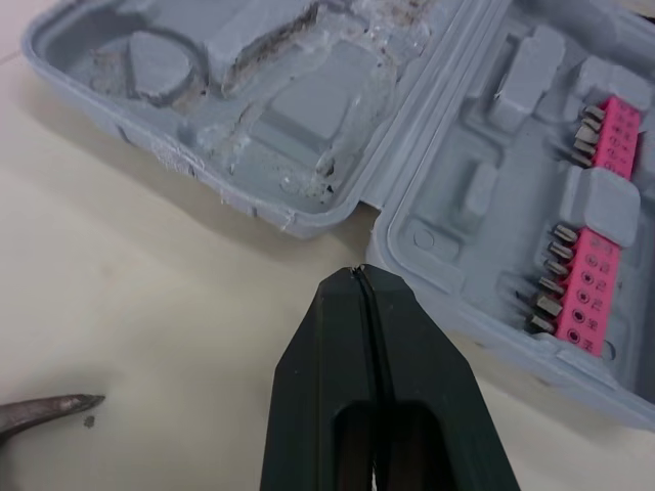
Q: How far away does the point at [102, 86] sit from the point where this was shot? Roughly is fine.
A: Seen from the camera, the point at [102, 86] lies at a depth of 0.15 metres.
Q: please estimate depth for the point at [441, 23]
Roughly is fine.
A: The z-distance from the camera to the point at [441, 23] is 0.18 metres.
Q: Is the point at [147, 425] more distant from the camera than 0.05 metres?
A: Yep
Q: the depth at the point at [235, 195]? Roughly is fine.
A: The point at [235, 195] sits 0.13 metres from the camera.
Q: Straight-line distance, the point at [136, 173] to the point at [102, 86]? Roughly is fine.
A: The distance from the point at [136, 173] to the point at [102, 86] is 0.04 metres.
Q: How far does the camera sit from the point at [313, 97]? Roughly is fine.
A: The range from the camera to the point at [313, 97] is 0.17 metres.
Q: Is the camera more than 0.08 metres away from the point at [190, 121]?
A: Yep
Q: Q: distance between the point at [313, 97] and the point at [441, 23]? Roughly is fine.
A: Straight-line distance, the point at [313, 97] to the point at [441, 23]: 0.07 metres.
